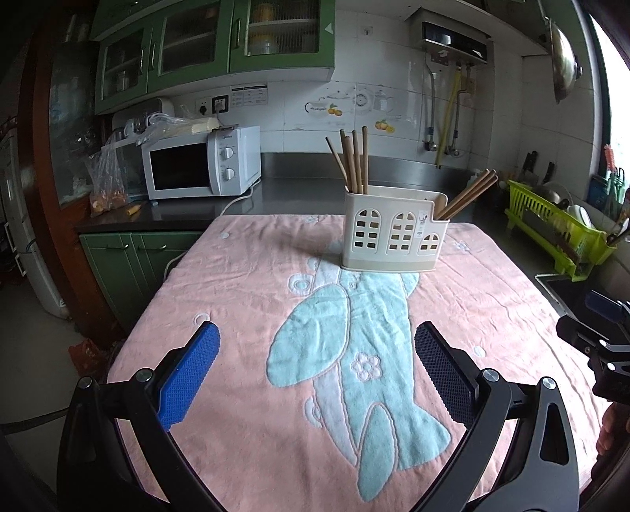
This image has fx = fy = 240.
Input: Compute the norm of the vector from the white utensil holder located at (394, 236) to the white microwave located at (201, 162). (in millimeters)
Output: Approximately 713 mm.
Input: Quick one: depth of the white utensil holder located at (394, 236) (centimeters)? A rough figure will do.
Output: Approximately 41 cm.
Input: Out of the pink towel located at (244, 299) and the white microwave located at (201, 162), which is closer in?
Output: The pink towel.
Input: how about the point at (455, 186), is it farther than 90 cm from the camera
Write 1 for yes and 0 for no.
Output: 1
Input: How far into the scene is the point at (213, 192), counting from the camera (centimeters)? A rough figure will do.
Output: Approximately 81 cm.
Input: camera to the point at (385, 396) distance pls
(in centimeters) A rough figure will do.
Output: Approximately 23 cm.
